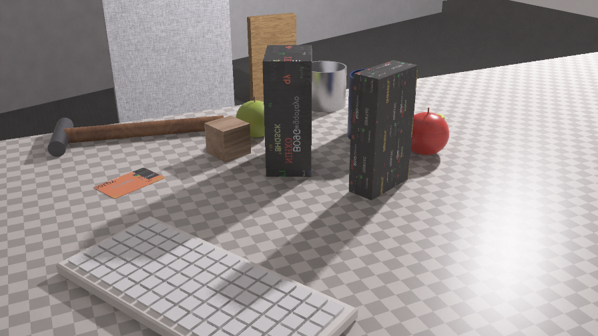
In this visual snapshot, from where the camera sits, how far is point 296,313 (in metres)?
0.544

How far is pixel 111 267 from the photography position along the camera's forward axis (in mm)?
613

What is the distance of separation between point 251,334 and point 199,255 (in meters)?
0.144

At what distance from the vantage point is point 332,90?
108.4cm

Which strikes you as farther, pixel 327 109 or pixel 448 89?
pixel 448 89

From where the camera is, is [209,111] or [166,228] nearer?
[166,228]

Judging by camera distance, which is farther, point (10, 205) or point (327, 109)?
point (327, 109)

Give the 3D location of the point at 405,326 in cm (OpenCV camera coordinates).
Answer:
(10.1, 15.1, 55.2)

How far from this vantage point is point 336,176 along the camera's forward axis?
848 mm

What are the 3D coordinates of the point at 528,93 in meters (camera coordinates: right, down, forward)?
(0.476, -0.156, 1.202)

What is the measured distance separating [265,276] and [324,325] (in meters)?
0.095

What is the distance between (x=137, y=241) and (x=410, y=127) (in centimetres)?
39.2

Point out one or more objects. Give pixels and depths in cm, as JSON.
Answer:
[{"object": "box", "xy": [382, 127], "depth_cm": 74.5}, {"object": "keyboard", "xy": [199, 287], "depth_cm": 58.1}, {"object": "mug", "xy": [328, 86], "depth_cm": 107.9}, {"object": "hammer", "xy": [121, 131], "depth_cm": 96.8}]

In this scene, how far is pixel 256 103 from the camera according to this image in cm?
96.4

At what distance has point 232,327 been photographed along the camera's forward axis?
0.526 metres

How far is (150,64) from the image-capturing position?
2.265 m

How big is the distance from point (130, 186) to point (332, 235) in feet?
1.013

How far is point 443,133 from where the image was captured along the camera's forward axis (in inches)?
34.74
